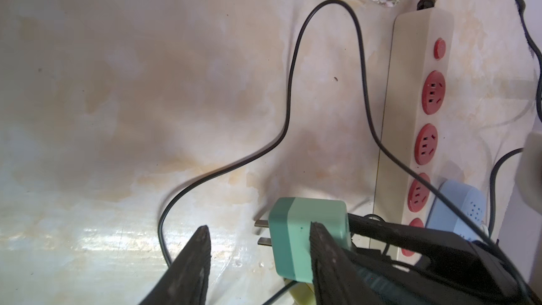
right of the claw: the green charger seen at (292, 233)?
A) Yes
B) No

A

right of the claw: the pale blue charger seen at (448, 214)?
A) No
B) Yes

B

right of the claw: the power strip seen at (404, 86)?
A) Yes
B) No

A

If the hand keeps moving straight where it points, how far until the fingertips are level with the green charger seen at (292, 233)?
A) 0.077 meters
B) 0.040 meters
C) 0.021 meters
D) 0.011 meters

C

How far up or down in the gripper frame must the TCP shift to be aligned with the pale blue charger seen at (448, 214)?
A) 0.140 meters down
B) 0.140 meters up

A

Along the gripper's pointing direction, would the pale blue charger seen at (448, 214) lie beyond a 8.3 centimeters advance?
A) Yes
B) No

A

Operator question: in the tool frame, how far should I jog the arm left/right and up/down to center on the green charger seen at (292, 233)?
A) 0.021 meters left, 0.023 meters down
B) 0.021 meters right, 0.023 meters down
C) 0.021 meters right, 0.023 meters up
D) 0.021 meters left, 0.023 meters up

B

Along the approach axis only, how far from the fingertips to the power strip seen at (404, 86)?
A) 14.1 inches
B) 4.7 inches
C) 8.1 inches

B

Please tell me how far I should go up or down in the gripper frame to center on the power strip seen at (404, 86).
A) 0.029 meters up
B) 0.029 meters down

A

